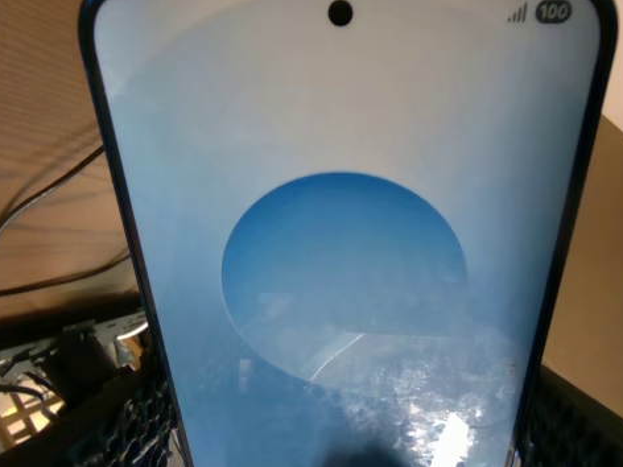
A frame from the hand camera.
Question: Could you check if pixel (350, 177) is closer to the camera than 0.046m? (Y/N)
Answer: N

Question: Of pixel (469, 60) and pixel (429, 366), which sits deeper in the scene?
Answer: Pixel (429, 366)

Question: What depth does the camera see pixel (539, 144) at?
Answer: About 0.063m

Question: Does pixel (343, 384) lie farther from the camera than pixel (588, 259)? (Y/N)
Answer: N

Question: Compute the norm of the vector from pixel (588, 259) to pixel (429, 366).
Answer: About 0.883m

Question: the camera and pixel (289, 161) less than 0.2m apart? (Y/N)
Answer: Y

